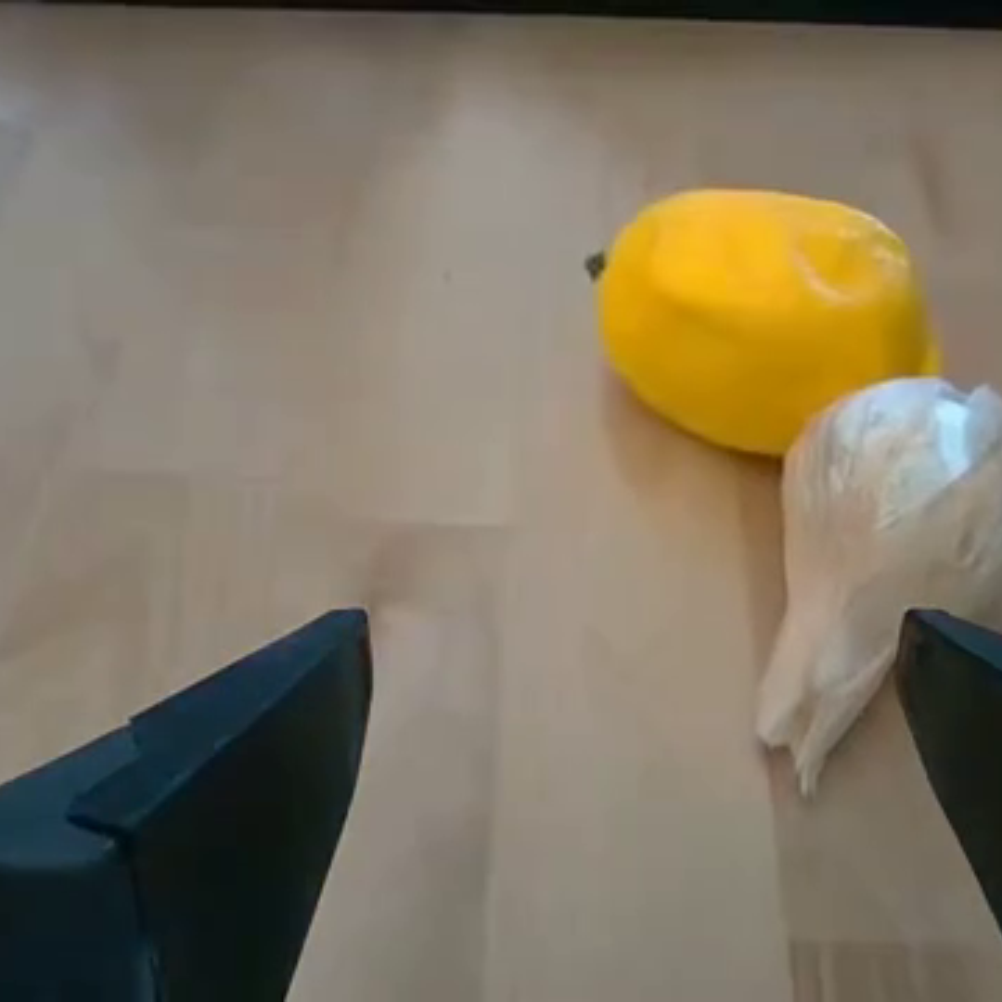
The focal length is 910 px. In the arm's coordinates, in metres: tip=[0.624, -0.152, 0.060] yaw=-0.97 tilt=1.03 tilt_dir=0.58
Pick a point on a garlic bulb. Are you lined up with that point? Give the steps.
Garlic bulb: pixel (900, 530)
Where the gripper would land if lowered straight down: (608, 816)
Error right in the picture ≈ 0.044 m
Error up in the picture ≈ 0.032 m
Picture right, in the arm's axes = (cos(yaw), sin(yaw)) = (cos(-0.97), sin(-0.97)) = (0.565, -0.825)
Picture up, in the arm's axes = (-sin(yaw), cos(yaw)) = (0.825, 0.565)
Move = error right × picture right + error up × picture up = 0.044 × (0.565, -0.825) + 0.032 × (0.825, 0.565) = (0.051, -0.018) m
Goal = tip + move = (0.624, -0.152) + (0.051, -0.018) = (0.675, -0.170) m
Distance to move = √(0.051² + (-0.018)²) = 0.054 m
Lined up (within 0.02 m)? 0.054 ≥ 0.02, so no
